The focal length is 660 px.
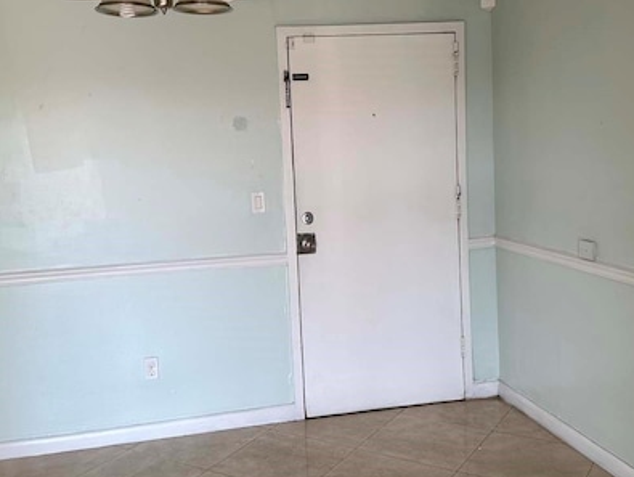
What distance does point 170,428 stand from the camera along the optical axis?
347 cm

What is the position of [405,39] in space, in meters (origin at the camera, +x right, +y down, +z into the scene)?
(0.47, -1.06, 3.49)

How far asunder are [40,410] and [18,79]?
1.62 m

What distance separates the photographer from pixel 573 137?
9.79 ft

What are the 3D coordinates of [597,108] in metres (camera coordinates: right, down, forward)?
(1.18, -0.55, 2.80)

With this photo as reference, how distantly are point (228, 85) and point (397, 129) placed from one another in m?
0.92

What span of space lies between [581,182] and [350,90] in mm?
1236

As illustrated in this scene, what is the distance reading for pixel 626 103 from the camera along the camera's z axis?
2.63 metres

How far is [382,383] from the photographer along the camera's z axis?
3.70 metres

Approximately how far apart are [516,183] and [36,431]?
275 cm

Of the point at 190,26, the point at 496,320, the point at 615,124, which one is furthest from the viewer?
the point at 496,320

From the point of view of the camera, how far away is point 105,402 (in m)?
3.39

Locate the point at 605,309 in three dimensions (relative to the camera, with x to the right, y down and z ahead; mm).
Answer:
(1223, 296, 2856)

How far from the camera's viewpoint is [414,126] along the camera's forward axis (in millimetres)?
3557

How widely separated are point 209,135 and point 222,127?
8 centimetres

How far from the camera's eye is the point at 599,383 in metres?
2.95

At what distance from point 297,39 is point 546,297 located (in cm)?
180

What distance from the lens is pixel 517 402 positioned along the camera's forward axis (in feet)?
12.0

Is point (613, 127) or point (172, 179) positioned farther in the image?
point (172, 179)

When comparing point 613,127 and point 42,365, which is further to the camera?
point 42,365

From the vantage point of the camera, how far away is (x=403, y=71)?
138 inches

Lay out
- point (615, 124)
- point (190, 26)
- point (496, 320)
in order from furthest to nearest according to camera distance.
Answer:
1. point (496, 320)
2. point (190, 26)
3. point (615, 124)
